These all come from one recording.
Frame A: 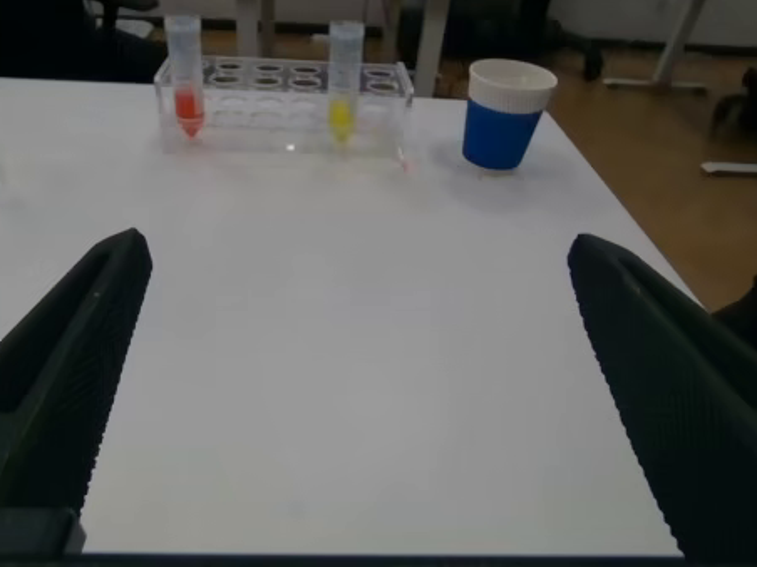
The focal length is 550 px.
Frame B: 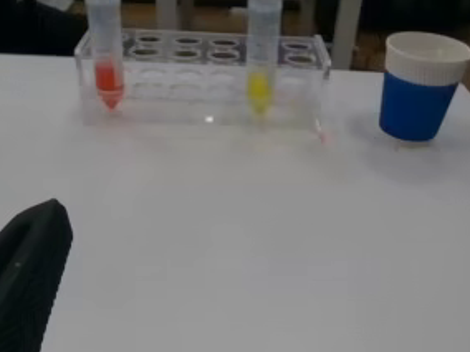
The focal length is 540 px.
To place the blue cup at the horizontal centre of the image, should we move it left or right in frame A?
left
